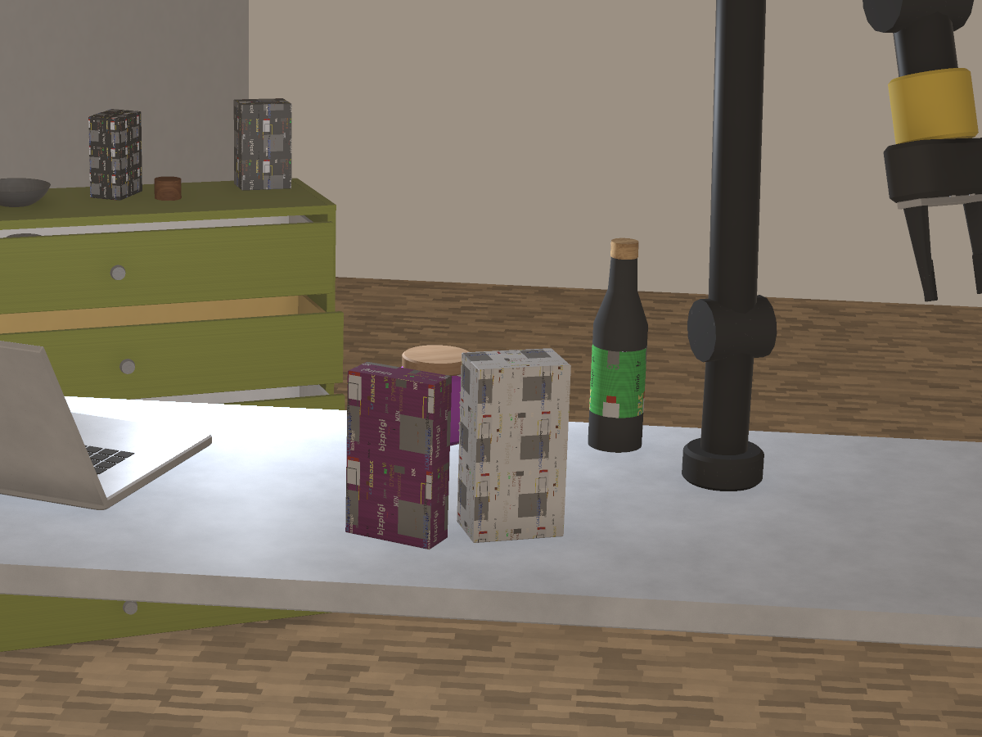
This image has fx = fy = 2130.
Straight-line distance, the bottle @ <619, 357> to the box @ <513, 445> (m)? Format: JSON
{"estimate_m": 0.3}

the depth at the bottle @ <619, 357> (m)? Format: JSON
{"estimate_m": 2.3}

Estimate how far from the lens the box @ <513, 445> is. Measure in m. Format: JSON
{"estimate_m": 2.0}

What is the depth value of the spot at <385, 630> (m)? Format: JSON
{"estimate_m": 4.1}

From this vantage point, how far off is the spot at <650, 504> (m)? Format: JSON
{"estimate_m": 2.2}

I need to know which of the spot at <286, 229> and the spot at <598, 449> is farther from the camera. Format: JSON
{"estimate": "spot at <286, 229>"}

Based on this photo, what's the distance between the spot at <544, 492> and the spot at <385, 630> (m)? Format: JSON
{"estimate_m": 2.1}

